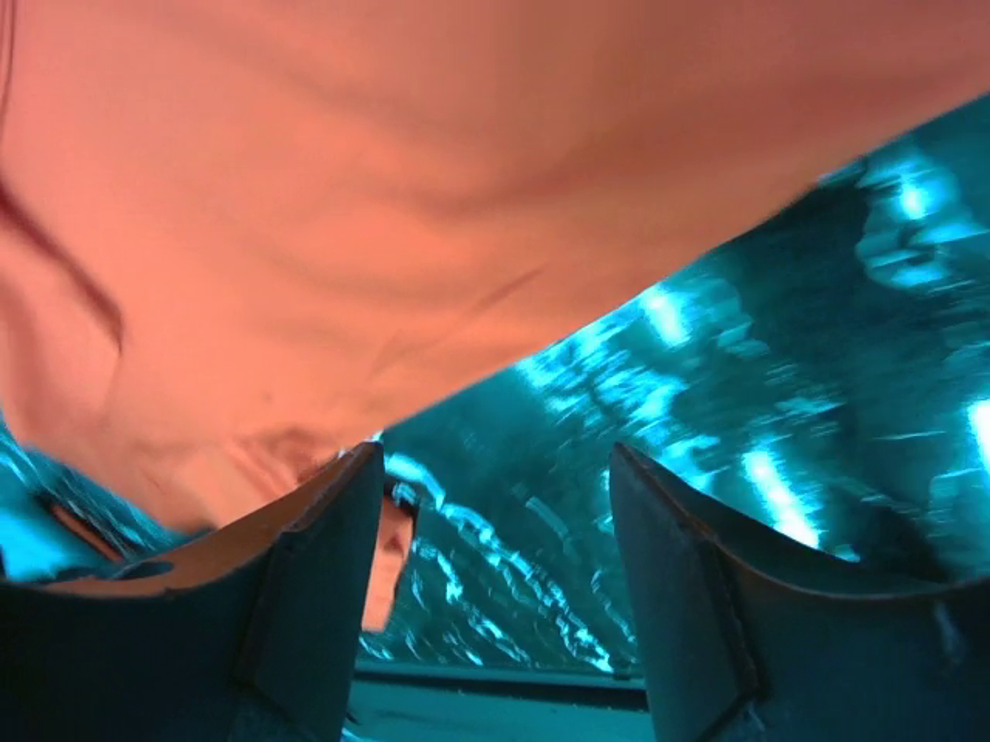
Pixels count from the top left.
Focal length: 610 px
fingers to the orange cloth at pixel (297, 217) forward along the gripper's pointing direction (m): 0.10
